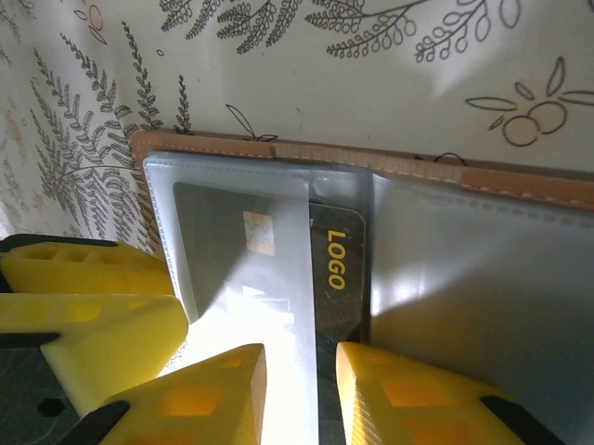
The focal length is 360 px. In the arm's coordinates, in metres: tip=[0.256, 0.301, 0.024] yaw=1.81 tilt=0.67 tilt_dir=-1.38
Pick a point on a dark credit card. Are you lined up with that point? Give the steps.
Dark credit card: pixel (336, 260)
Where the gripper would land if it went straight down: (316, 347)
Offset right in the image ≈ 0.005 m
Offset up in the image ≈ 0.029 m
Image right, in the arm's axes = (cos(yaw), sin(yaw)) = (cos(1.81), sin(1.81)) = (-0.237, 0.972)
Image up, in the arm's axes = (-sin(yaw), cos(yaw)) = (-0.972, -0.237)
Move = offset right × image right + offset up × image up = 0.005 × (-0.237, 0.972) + 0.029 × (-0.972, -0.237) = (-0.029, -0.002) m
New position = tip + move = (0.256, 0.301) + (-0.029, -0.002) = (0.227, 0.299) m
Distance to move = √((-0.029)² + (-0.002)²) = 0.029 m
Lined up (within 0.02 m)? 0.029 ≥ 0.02, so no
